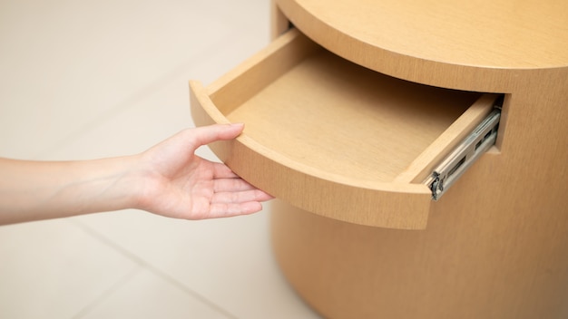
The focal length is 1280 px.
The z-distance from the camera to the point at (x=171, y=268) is 7 ft.
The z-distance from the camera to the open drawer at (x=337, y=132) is 5 ft.
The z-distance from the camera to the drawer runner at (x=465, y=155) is 5 ft.
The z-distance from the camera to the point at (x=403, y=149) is 5 ft.
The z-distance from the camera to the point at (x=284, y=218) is 6 ft.
